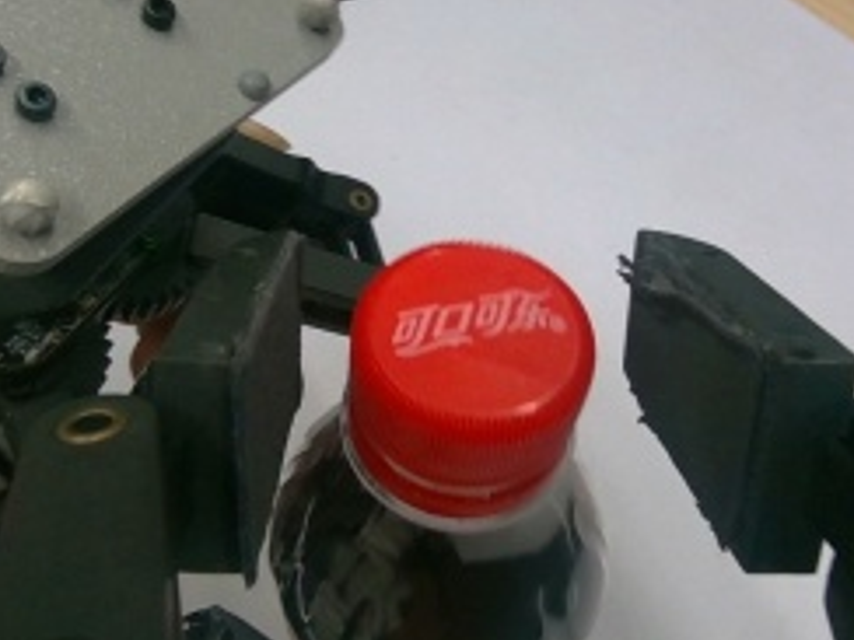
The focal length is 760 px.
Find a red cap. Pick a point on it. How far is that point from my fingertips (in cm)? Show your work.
Where the fingertips would meet: at (457, 288), depth ≈ 11.2 cm
Red cap: at (474, 337), depth ≈ 10.2 cm
Ahead = object depth - fingertip depth = 10.2 - 11.2 = -1.0 cm
Right of the fingertips ≈ 0.1 cm
Down from the fingertips ≈ 0.6 cm
Straight-line distance = √(ahead² + right² + down²) = √((-1.0)² + 0.1² + 0.6²) = 1.2 cm
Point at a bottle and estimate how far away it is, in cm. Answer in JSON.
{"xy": [439, 547], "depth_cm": 11.0}
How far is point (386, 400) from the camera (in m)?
0.097
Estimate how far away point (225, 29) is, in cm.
10.3
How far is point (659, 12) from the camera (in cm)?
48.4
